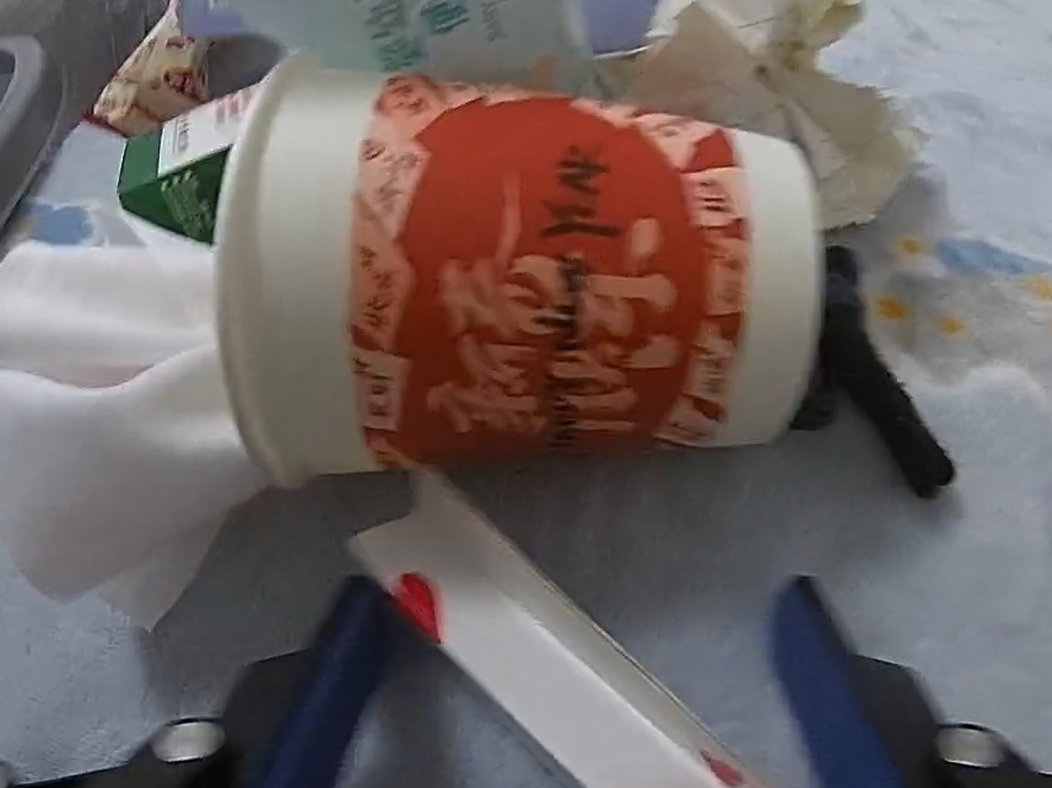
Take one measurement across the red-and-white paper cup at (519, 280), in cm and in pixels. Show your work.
Real span ~ 5.4 cm
Edges: (519, 90), (519, 457)
Span in pixels = 457 - 90 = 367 px
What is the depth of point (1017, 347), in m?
0.150
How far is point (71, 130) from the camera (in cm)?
23.5
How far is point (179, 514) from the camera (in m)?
0.109
